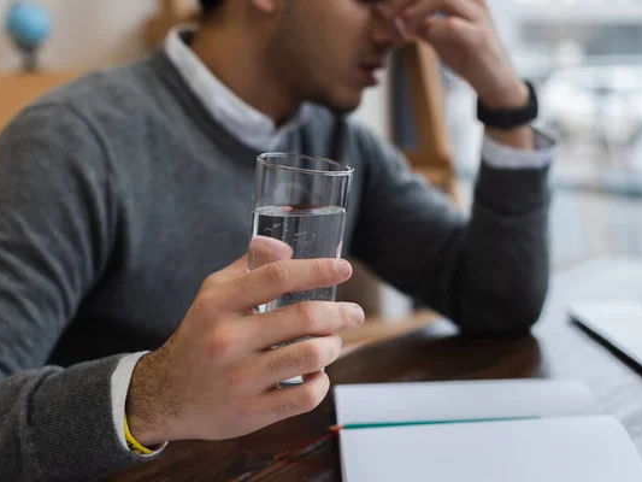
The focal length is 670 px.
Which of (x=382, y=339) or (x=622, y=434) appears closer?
(x=622, y=434)

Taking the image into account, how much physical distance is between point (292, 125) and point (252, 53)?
0.14 metres

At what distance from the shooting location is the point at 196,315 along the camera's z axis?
0.46m

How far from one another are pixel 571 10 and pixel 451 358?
228cm

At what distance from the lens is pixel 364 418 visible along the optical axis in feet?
2.13

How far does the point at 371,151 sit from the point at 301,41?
27 cm

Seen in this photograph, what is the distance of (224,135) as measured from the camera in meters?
1.05

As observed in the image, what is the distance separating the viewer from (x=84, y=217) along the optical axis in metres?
0.82

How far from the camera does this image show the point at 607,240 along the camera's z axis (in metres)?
2.83

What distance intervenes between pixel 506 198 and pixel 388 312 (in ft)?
4.19

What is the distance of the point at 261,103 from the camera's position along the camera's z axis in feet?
3.81

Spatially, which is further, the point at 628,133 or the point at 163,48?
the point at 628,133

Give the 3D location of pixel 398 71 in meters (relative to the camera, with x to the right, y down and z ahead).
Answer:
(0.34, -0.75, 2.95)

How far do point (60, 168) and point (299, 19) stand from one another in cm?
50

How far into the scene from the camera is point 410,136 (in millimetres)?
2950

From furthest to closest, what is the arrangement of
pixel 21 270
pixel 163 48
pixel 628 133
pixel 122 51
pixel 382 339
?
pixel 628 133, pixel 122 51, pixel 163 48, pixel 382 339, pixel 21 270

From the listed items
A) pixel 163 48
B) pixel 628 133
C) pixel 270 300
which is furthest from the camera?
pixel 628 133

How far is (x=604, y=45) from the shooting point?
2.67m

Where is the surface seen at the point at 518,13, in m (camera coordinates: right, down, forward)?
(0.84, -0.96, 2.82)

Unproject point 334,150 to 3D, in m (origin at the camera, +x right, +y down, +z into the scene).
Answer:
(0.02, -0.17, 1.25)

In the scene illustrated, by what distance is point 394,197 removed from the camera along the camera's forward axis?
4.18 ft

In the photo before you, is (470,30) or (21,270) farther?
(470,30)

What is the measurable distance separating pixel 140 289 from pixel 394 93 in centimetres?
224
